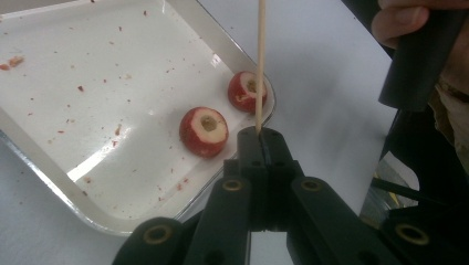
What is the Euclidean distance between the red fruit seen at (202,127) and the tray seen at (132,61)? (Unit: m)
around 0.065 m
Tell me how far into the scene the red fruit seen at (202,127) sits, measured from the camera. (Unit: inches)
around 5.5 in
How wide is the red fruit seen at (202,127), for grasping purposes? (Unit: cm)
around 2.9 cm
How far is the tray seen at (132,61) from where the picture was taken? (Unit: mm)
around 154 mm
